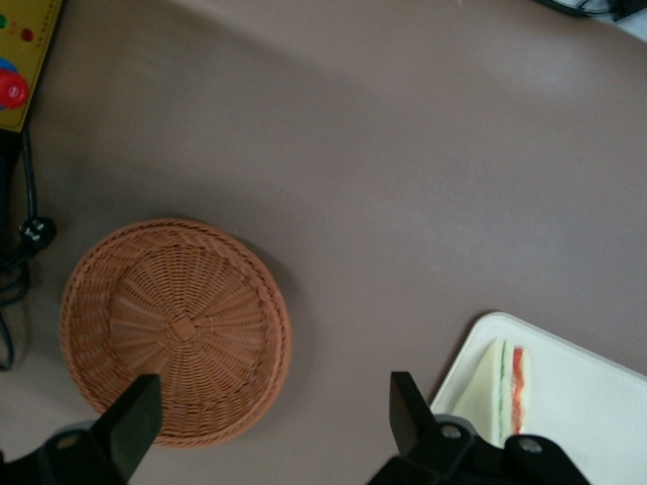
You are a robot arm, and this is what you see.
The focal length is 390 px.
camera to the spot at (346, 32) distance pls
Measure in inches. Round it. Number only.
19

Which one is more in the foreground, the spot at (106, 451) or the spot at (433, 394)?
spot at (106, 451)

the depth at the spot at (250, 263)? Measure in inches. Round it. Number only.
18

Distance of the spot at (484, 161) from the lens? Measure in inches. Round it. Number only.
19

